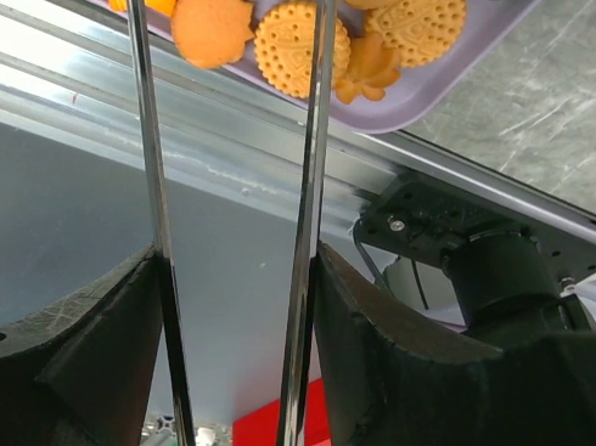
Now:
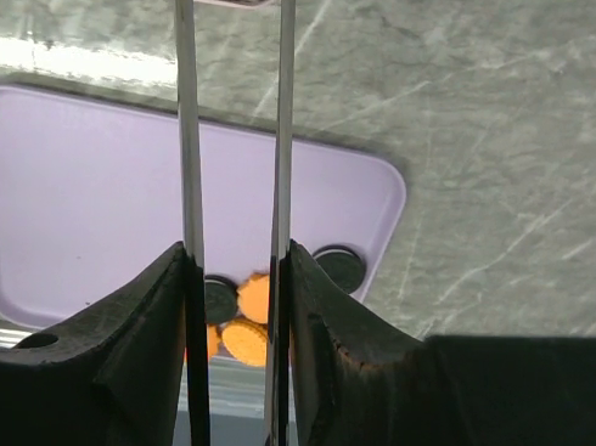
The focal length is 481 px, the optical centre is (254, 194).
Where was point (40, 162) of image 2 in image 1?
out of view
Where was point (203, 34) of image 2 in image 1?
out of view
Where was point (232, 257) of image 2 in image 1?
out of view
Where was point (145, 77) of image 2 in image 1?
out of view
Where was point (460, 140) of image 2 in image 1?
out of view
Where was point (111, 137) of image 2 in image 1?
out of view
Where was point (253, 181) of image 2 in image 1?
out of view
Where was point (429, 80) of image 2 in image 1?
out of view
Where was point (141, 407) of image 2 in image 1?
on the gripper
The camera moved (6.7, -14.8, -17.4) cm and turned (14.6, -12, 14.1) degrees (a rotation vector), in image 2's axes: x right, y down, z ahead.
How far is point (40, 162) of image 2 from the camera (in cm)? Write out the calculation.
In image 1: out of view, so can't triangulate
Estimated depth ≈ 34.2 cm
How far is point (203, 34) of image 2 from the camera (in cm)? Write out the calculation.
In image 1: out of view, so can't triangulate
Estimated depth ≈ 29.7 cm
